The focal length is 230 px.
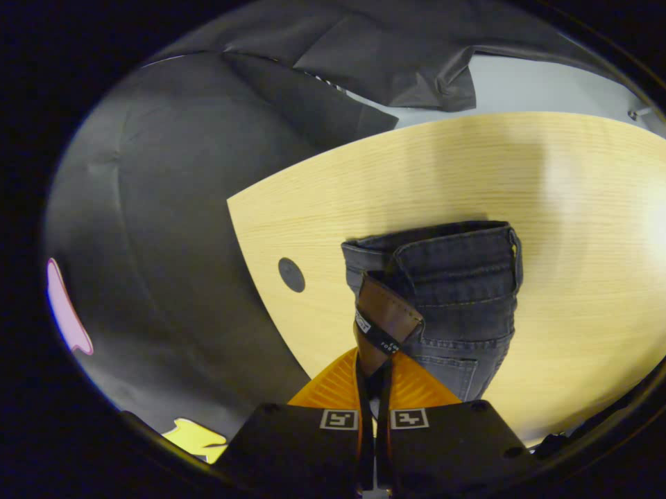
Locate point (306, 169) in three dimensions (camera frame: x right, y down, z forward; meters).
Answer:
(-0.031, -0.100, 0.232)

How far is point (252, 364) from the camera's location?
0.425 m

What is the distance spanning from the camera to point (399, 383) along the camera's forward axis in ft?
0.288

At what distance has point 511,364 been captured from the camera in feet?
0.476

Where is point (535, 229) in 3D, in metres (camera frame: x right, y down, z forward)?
(0.141, -0.018, 0.108)

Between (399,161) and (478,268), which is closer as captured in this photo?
(478,268)

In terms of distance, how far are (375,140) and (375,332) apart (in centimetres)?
16.9

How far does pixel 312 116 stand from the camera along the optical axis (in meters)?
0.535

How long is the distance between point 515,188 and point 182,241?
470mm

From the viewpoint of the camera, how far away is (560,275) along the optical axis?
0.337 ft

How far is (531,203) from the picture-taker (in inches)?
4.14

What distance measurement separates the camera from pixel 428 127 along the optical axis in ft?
0.450

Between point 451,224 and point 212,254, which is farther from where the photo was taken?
point 212,254

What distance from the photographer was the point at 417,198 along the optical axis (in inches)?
6.45

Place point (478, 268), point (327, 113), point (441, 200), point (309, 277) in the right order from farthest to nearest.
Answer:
point (327, 113), point (309, 277), point (441, 200), point (478, 268)

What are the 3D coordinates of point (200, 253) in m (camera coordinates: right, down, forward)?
(-0.255, 0.006, 0.373)

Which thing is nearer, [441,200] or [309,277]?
[441,200]

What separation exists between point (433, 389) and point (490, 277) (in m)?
0.088

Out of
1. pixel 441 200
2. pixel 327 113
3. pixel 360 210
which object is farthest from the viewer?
pixel 327 113

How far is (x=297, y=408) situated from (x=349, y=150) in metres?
0.217

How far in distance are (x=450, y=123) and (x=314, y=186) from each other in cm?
15.3

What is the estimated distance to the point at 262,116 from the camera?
0.427 metres

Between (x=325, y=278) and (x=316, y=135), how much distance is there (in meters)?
0.505
